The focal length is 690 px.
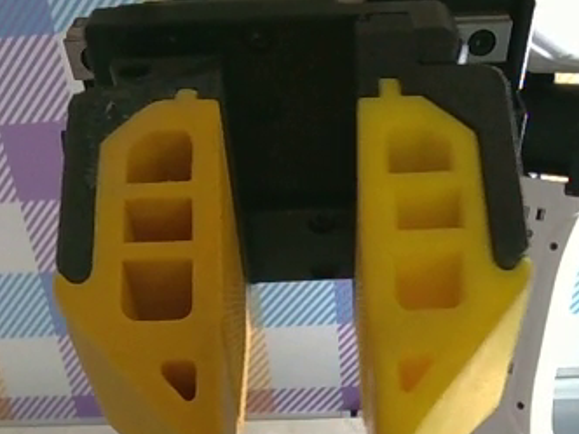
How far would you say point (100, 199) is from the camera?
0.109 m

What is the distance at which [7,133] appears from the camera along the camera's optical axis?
772mm

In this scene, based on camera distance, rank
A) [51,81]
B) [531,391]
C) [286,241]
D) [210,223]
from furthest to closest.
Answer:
[51,81]
[531,391]
[286,241]
[210,223]

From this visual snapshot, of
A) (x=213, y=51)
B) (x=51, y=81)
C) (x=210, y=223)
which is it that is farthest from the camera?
(x=51, y=81)

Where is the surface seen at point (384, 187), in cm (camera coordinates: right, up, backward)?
(1.5, 0.4, -10.7)

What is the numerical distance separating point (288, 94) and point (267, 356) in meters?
0.726

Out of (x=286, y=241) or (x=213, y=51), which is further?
(x=286, y=241)

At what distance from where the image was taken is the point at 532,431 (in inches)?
17.07

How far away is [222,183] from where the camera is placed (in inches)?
4.50

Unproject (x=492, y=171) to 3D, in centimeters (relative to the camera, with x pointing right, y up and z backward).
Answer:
(3.3, 0.7, -11.0)

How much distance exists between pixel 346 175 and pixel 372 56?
33 mm

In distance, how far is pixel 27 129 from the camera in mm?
769

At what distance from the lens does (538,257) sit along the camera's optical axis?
42.0 centimetres

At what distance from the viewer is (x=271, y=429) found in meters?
0.753

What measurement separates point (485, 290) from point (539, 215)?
348 mm

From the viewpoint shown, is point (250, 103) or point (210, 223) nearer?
point (210, 223)

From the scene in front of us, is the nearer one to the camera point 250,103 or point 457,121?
point 457,121

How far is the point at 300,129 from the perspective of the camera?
144 mm

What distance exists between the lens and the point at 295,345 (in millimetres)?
829

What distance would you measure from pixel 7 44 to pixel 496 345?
74.2 cm

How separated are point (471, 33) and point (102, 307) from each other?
95 mm

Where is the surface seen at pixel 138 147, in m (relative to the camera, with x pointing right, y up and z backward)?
(-0.025, 0.011, -0.115)
